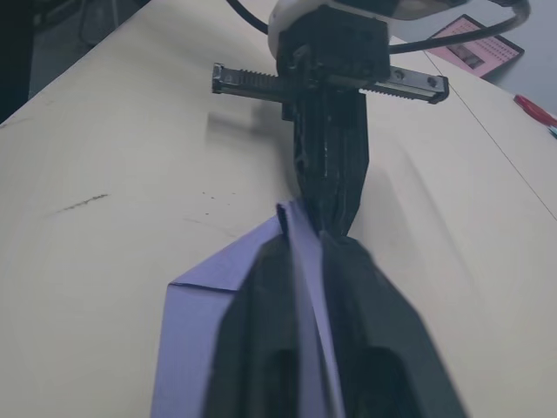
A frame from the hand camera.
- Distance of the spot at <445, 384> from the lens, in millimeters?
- 59 millimeters
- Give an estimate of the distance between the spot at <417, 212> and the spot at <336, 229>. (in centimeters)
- 8.6 centimeters
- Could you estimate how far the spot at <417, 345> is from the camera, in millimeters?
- 62 millimeters
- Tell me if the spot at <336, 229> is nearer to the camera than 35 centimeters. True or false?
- true
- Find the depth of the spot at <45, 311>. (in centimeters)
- 9.1 centimeters
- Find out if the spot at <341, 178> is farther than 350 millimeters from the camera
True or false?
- false
